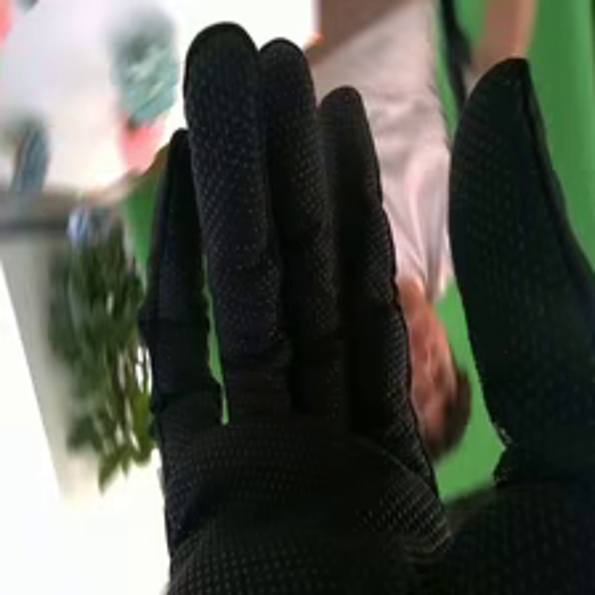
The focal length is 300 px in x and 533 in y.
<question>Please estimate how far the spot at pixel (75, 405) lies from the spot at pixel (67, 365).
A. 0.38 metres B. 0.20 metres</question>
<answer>B.</answer>
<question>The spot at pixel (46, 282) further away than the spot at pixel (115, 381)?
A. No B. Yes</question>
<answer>A.</answer>
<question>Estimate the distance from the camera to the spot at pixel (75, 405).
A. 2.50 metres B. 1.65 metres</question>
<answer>A.</answer>
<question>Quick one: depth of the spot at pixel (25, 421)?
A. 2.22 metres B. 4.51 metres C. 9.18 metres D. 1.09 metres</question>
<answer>A.</answer>
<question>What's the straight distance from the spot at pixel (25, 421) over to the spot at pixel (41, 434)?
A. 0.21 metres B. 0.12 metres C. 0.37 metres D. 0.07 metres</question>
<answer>B.</answer>
